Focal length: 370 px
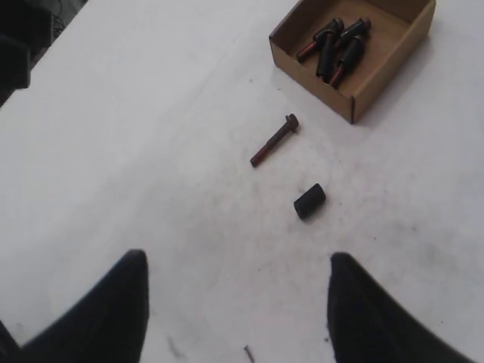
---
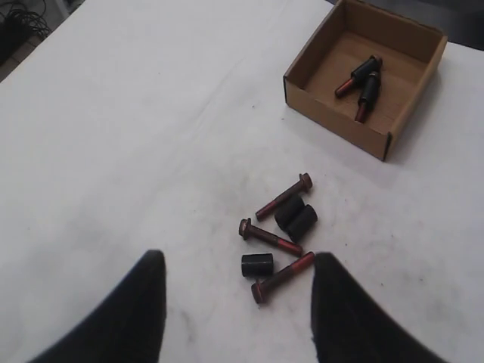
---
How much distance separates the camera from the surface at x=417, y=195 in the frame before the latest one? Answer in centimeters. 35.9
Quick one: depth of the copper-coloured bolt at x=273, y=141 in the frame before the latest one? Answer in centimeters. 42.6
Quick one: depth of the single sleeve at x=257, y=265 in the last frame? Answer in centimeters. 37.4
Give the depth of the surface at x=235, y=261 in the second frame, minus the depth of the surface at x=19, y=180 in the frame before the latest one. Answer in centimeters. -12.1
